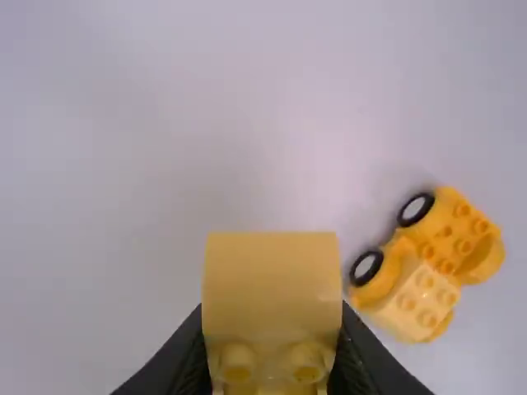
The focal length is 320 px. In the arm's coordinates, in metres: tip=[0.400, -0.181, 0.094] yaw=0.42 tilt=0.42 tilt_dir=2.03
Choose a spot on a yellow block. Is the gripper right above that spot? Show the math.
Yellow block: pixel (272, 284)
Going straight down, the gripper lands at: (272, 317)
Gap right in the image ~ 0.000 m
Gap up in the image ~ 0.015 m
Image right, in the arm's axes = (cos(yaw), sin(yaw)) = (cos(0.42), sin(0.42)) = (0.913, 0.408)
Image up, in the arm's axes = (-sin(yaw), cos(yaw)) = (-0.408, 0.913)
Move = gap right * image right + gap up * image up = 0.000 * (0.913, 0.408) + 0.015 * (-0.408, 0.913) = (-0.006, 0.014) m
Goal = tip + move = (0.400, -0.181) + (-0.006, 0.014) = (0.394, -0.167) m
Length of the move = sqrt((-0.006)**2 + 0.014**2) = 0.015 m
Lined up (within 0.02 m)? 0.015 < 0.02, so yes
